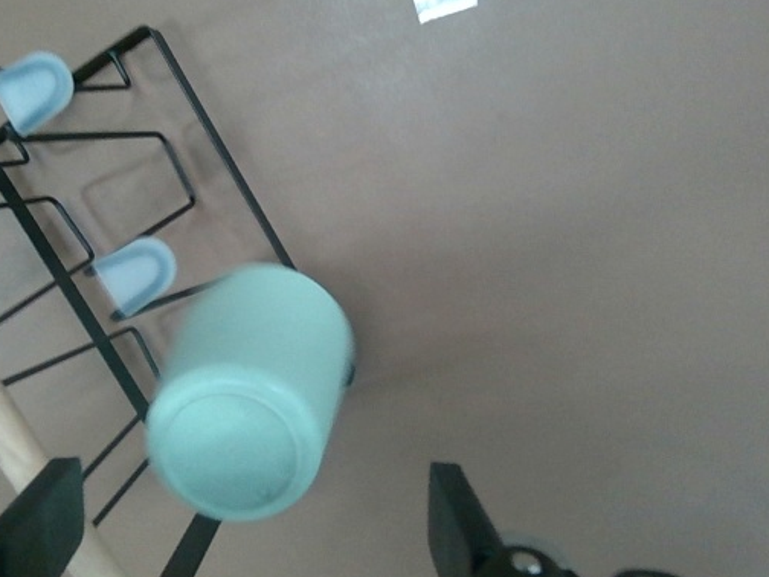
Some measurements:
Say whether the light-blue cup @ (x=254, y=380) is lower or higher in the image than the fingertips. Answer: Higher.
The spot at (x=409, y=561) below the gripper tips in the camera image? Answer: Yes.
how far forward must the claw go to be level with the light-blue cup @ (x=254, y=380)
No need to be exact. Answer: 4 centimeters.
